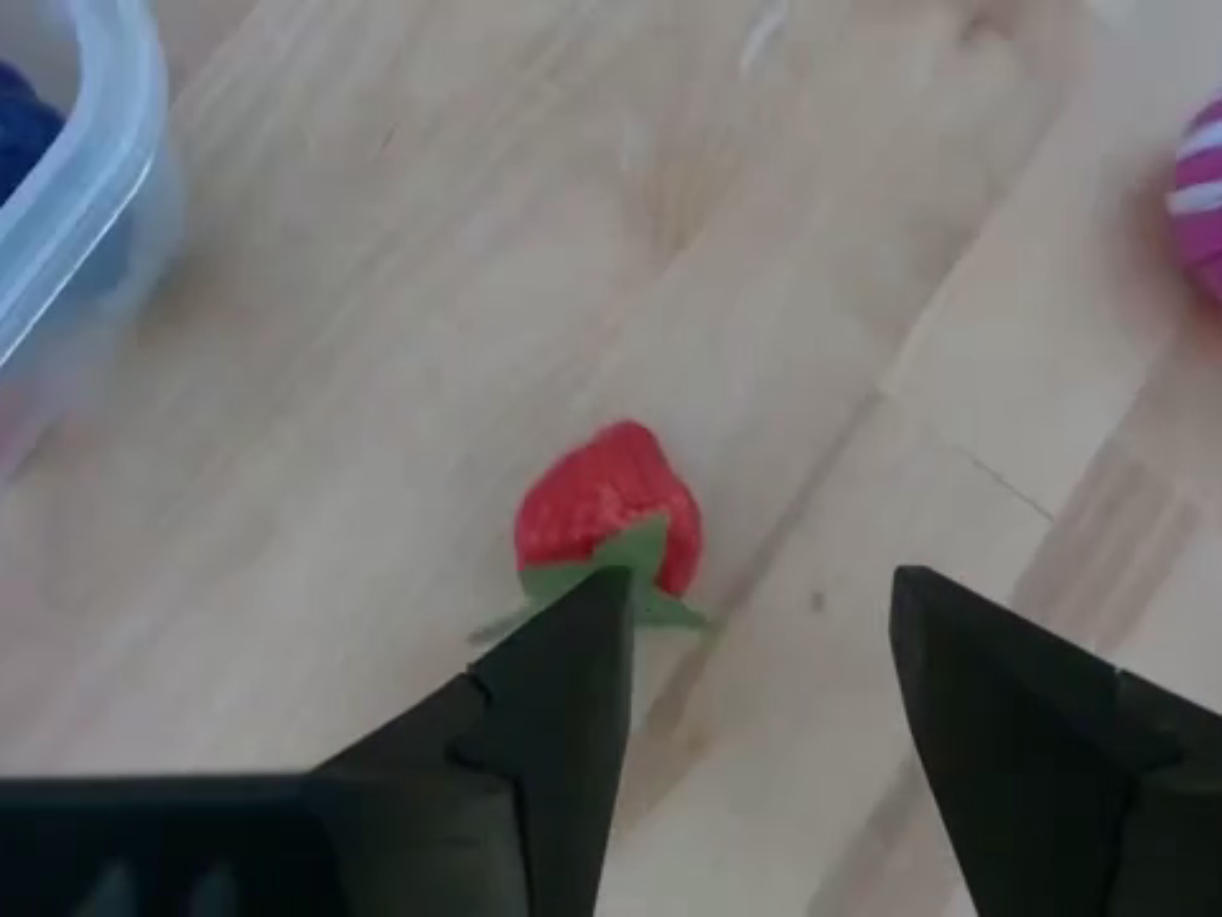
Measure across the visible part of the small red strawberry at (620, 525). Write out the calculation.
Actual size ≈ 3.1 cm
Edge pixels: (515, 531), (701, 522)
Size in the image = √((701 - 515)² + (531 - 522)²) = 186 px
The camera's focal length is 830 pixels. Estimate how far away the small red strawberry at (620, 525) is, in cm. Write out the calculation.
Distance = focal length · actual size / size in the image = 830 · 3.1 / 186 = 13.8 cm
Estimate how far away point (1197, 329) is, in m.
0.175
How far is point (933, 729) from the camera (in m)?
0.093
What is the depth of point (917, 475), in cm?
16.6
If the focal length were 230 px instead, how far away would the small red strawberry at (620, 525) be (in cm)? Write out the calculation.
Distance = focal length · actual size / size in the image = 230 · 3.1 / 186 = 3.8 cm
